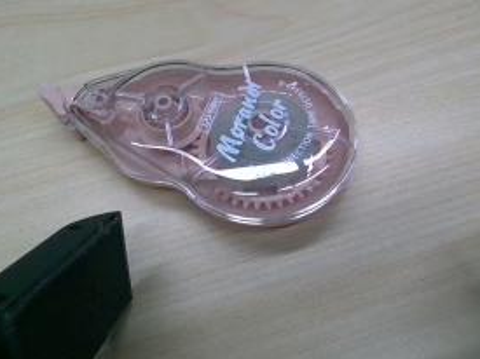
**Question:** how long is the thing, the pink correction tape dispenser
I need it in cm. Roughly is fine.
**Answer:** 8 cm.

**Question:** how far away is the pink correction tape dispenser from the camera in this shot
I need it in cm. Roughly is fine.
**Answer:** 10 cm.

